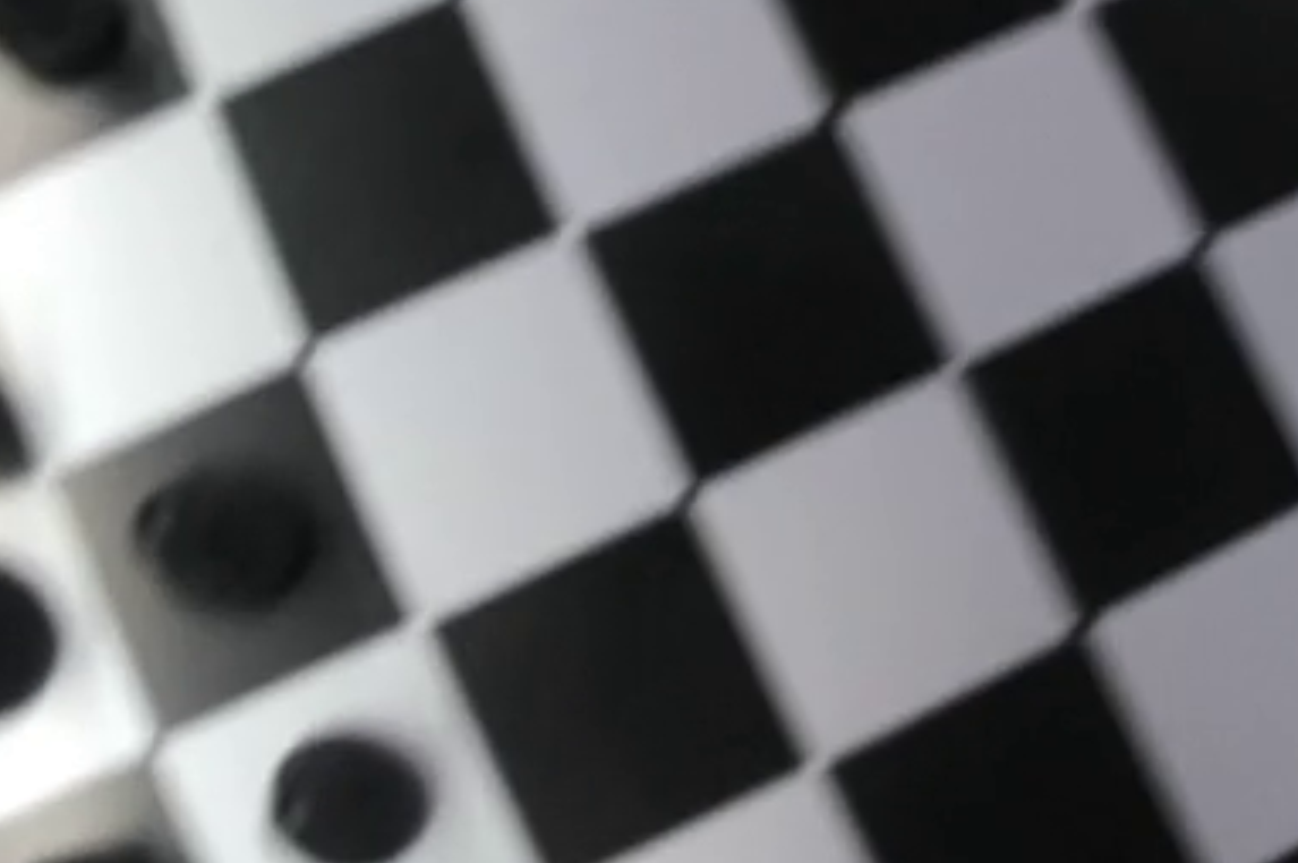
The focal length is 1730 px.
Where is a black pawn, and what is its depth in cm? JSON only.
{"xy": [351, 806], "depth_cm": 17.0}
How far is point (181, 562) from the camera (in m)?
0.169
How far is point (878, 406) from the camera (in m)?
0.189
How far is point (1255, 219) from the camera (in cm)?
19.9
